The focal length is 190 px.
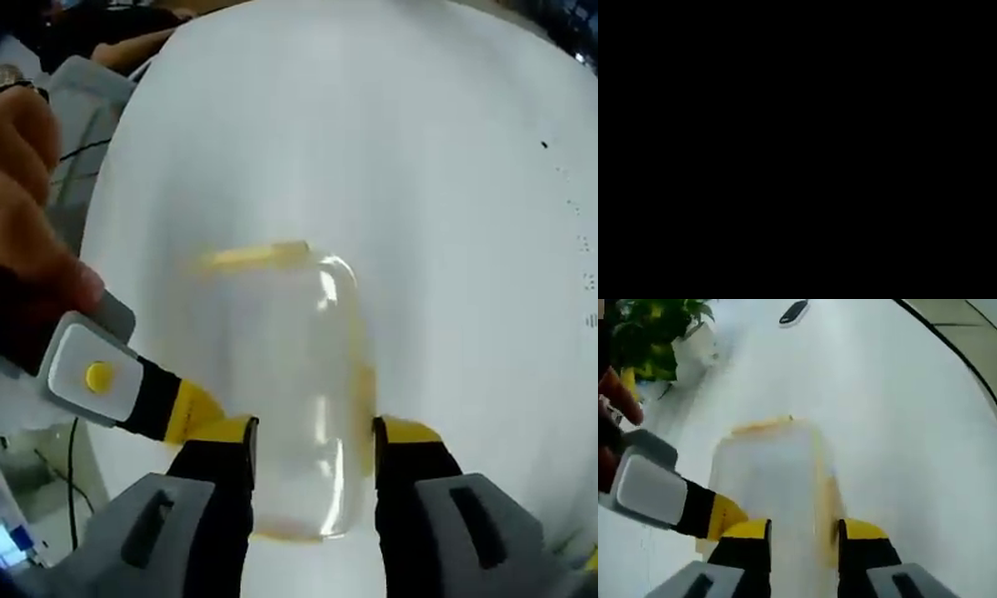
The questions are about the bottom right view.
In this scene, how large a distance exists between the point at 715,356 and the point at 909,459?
426 mm

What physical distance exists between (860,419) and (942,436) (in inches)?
4.03

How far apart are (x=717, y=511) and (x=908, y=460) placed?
0.592ft

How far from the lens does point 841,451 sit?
0.692ft

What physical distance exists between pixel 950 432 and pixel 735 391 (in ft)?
1.124

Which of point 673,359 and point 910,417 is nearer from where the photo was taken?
point 910,417

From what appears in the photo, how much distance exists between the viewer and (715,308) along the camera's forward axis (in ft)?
2.728

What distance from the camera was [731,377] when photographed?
1.179 ft

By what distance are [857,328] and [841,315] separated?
72mm

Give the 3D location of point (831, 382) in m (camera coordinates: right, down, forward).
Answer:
(0.047, -0.093, 0.259)

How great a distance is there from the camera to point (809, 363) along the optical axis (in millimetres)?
293

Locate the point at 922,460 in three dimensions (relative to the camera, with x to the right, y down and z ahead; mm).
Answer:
(130, 15, 172)

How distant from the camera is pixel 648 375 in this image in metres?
0.280

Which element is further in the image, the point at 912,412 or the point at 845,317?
the point at 845,317

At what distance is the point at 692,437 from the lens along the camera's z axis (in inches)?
12.74

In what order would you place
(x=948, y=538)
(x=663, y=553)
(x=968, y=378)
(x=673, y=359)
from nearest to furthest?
(x=948, y=538), (x=968, y=378), (x=663, y=553), (x=673, y=359)

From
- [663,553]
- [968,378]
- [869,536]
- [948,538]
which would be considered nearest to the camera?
[869,536]

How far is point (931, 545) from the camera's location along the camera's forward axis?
0.438 ft

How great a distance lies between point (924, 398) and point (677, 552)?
41.9cm

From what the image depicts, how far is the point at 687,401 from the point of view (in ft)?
1.285

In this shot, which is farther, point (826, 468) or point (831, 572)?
point (826, 468)

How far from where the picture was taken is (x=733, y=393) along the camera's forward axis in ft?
1.086

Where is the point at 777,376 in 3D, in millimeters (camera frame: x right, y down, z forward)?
(-35, -121, 307)
